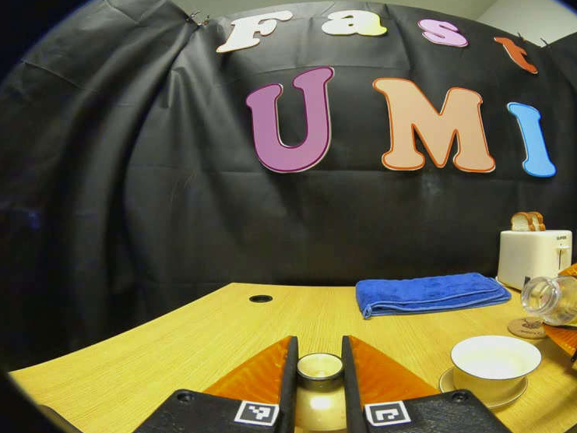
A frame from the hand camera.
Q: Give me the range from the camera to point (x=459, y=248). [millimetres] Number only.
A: 550
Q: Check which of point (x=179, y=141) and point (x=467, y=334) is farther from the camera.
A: point (x=179, y=141)
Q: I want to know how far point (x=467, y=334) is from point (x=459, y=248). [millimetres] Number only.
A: 365
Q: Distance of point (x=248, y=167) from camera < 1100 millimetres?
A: yes
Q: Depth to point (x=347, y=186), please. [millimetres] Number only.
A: 633
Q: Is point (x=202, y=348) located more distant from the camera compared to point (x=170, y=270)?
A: no
